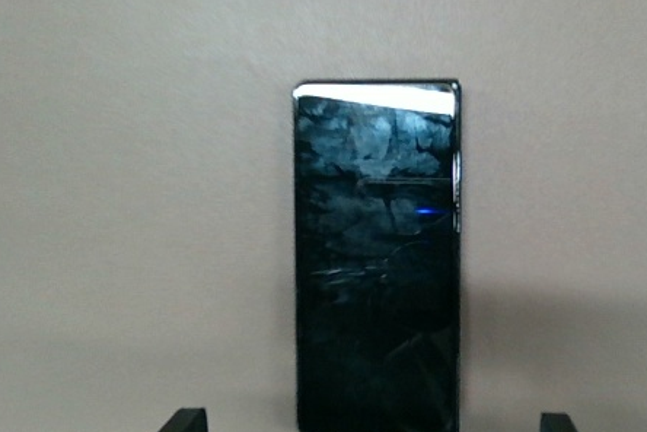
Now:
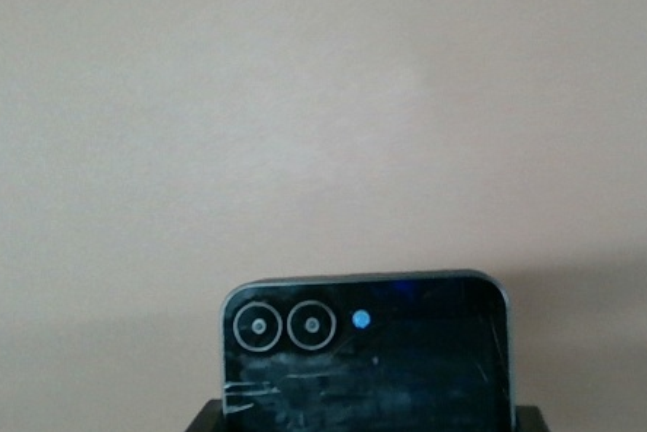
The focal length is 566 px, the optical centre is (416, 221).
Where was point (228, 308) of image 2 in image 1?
moved
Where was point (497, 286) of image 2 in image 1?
moved
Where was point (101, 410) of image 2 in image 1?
[172, 219]
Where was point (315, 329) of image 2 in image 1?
moved
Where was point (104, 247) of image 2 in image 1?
[232, 9]
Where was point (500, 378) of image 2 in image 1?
moved
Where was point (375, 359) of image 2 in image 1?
moved
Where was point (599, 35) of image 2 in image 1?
out of view
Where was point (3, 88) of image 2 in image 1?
out of view
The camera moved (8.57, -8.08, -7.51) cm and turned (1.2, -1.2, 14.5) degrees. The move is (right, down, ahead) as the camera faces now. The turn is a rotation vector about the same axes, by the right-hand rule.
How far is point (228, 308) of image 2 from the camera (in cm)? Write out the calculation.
Same point in image 1: it moved, so can't triangulate
Estimated depth ≈ 14.7 cm
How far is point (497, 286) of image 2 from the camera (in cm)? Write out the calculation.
Same point in image 1: it moved, so can't triangulate
Estimated depth ≈ 14.8 cm
